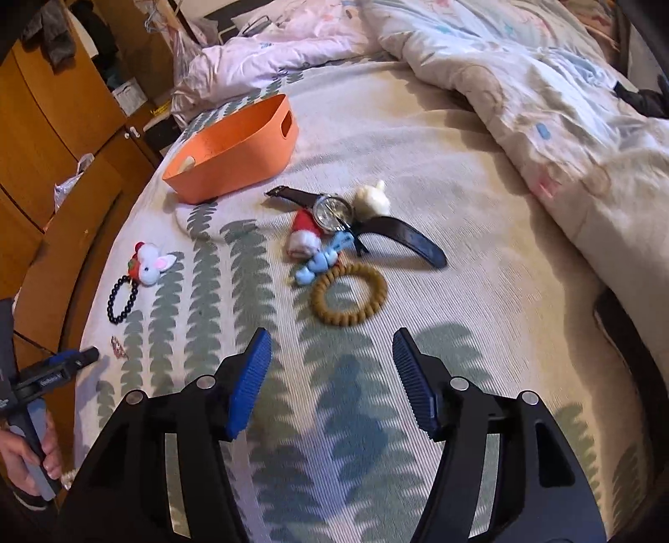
larger camera distance point 505,290 or point 420,108 = point 420,108
point 420,108 to point 197,356 dist (centimetres) = 43
more distant: point 210,372 or point 213,152 = point 213,152
line length point 210,372 to point 428,457 (centimetres) = 18
point 220,101 camera range (centimetres) = 61
